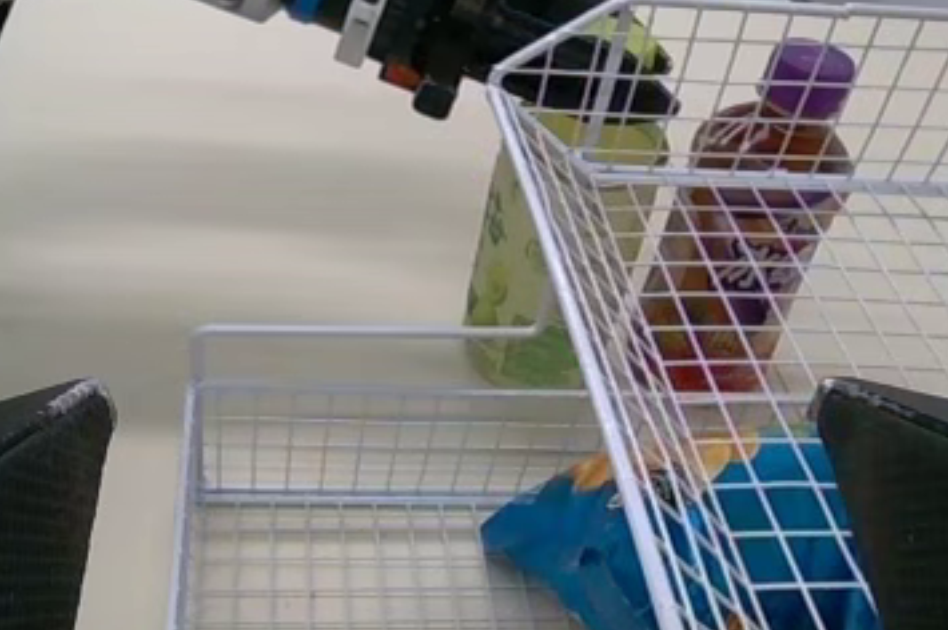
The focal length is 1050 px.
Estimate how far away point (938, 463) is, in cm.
8.2
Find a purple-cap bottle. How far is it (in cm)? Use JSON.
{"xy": [823, 62], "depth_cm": 34.4}
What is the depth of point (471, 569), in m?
0.351
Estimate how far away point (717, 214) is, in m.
0.352
